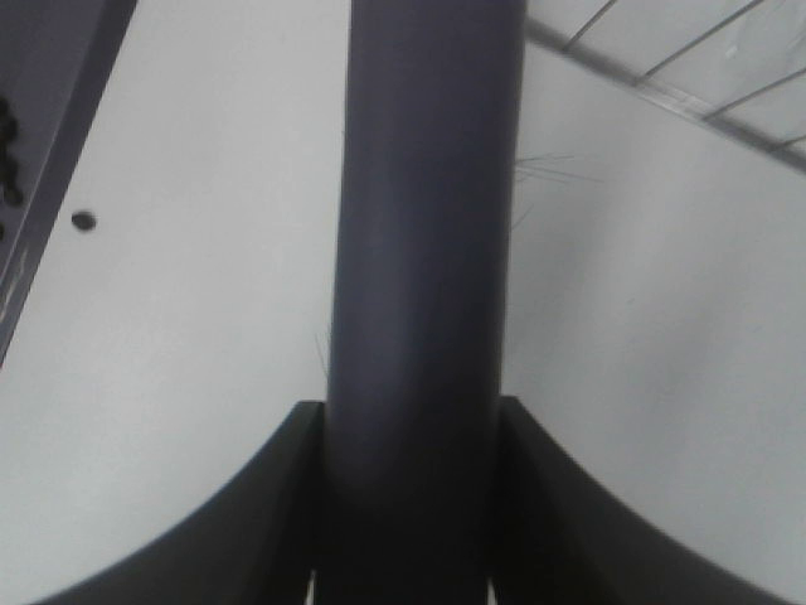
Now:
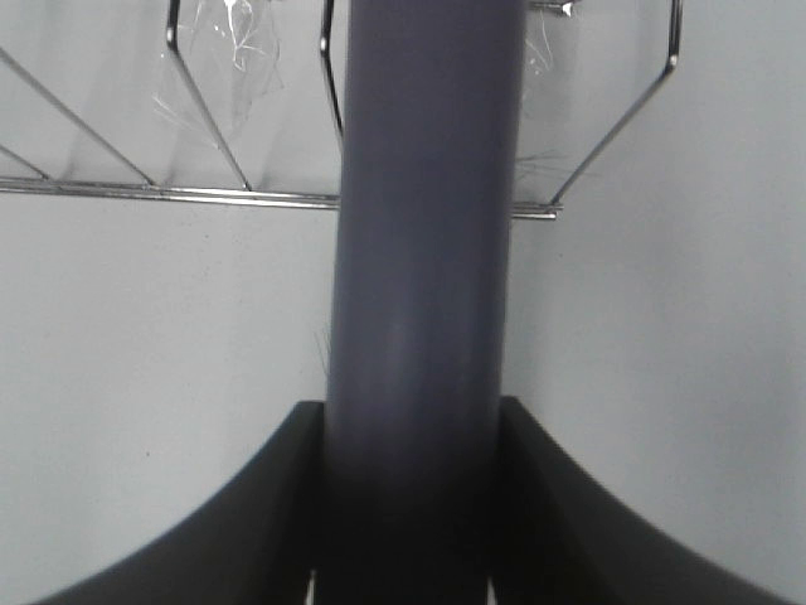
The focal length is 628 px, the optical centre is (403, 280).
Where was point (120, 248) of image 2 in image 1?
[663, 151]
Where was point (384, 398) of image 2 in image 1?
moved
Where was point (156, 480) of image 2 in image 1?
[629, 334]
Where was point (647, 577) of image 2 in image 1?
on the gripper
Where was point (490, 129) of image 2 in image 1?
moved
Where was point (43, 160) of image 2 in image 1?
[633, 57]
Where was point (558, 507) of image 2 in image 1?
on the gripper
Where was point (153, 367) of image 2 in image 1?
[654, 250]
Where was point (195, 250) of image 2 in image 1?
[716, 174]
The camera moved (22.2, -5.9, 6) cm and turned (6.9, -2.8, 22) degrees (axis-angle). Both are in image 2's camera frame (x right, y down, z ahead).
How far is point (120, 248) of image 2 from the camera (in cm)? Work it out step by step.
Same point in image 1: (663, 151)
Lens distortion: small
With the camera's turn undone = (663, 151) rotated by (-6.9, 2.8, -22) degrees = (638, 132)
Shift in x = 638 - 120 = 518 px
Pixels from centre = 638 - 403 = 235 px
Depth = (focal length * move right - pixels from centre * move ahead) / shift = (628 * 22.2 - 235 * 6) / 518 = (13941.6 - 1410) / 518 = 12531.6 / 518 = 24.2 cm
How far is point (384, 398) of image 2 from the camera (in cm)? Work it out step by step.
Same point in image 1: it moved, so can't triangulate
Estimated depth ≈ 9.5 cm
